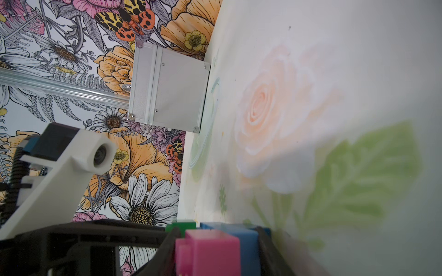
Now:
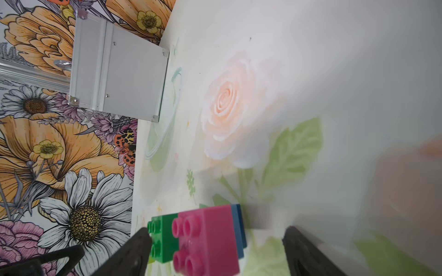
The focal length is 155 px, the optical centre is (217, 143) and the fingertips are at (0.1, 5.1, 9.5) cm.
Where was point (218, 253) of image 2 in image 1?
out of view
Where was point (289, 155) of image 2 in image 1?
[349, 183]
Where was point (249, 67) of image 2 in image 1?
[288, 62]
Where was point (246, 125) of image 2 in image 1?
[284, 135]
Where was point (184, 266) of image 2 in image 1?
out of view
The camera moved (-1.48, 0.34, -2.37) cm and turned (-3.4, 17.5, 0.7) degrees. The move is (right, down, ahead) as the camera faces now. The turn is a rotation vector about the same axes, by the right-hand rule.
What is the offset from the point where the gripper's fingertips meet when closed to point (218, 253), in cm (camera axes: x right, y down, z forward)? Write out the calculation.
Same point in image 1: out of view, so can't triangulate
Depth ≈ 9.1 cm
Right of the camera ≈ 0.1 cm
Down from the camera ≈ 6.0 cm
Offset = (right, down, depth) − fingertips = (0.1, 6.0, 9.1) − (0.1, 5.1, 9.5) = (0.0, 0.9, -0.4) cm
Would closing now pinch that exact spot? yes
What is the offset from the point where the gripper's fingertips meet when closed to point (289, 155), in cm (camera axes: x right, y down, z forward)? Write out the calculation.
Same point in image 1: (349, 183)
Lens distortion: small
With the camera's turn undone = (349, 183) rotated by (3.4, -17.5, -0.7) degrees = (282, 166)
Disparity in y = 166 − 155 = 11 px
Pixels from centre = 166 − 143 = 23 px
Depth = (focal length × move down − pixels from centre × move ahead) ÷ disparity = (155 × 0.34 − 23 × (-2.37)) ÷ 11 = (52.7 − (-54.51)) ÷ 11 = 107.21 ÷ 11 = 9.7 cm
Right of the camera = (x − centre x) × depth ÷ focal length = (289 − 217) × 9.7 ÷ 155 = 4.5 cm
Down from the camera = (y − centre y) × depth ÷ focal length = (155 − 143) × 9.7 ÷ 155 = 0.8 cm
Offset = (right, down, depth) − fingertips = (4.5, 0.8, 9.7) − (0.1, 5.1, 9.5) = (4.4, -4.3, 0.2) cm
Would closing now pinch that exact spot? no
